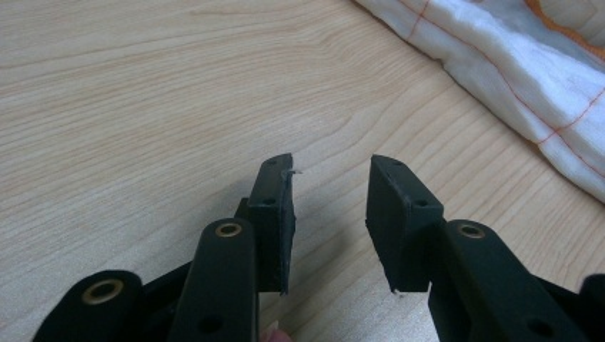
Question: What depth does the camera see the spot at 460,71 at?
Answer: 0.171 m

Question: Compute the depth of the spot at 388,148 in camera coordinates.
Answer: 0.142 m

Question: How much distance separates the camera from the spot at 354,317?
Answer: 0.103 m

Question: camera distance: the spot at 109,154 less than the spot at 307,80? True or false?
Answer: true

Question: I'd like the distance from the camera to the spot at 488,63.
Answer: 0.157 m

